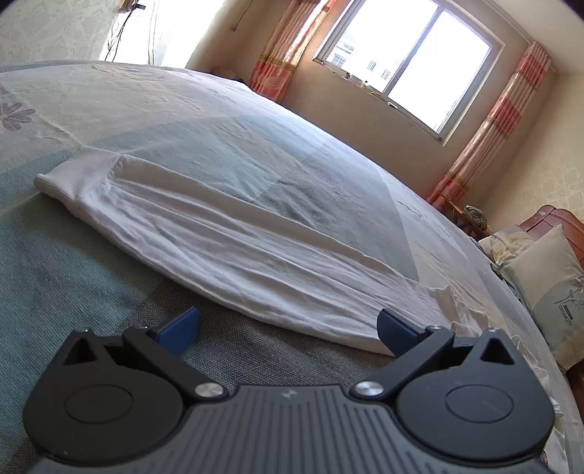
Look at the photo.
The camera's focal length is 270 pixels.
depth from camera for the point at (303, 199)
Approximately 14.0 in.
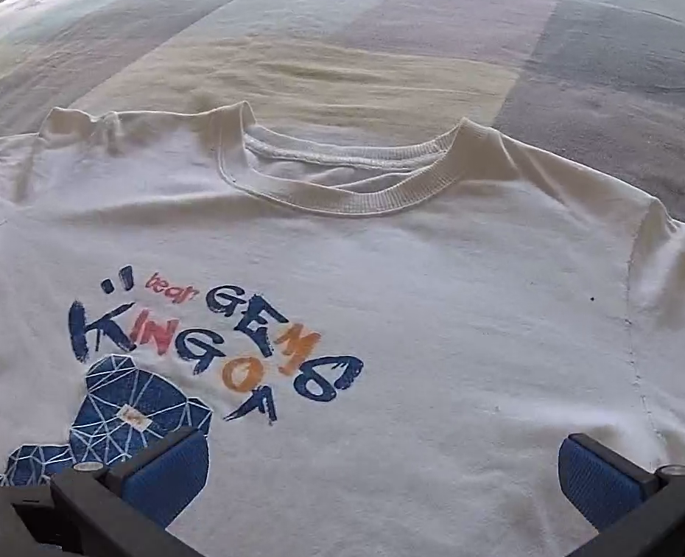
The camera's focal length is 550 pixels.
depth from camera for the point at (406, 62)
Approximately 16.2 in.
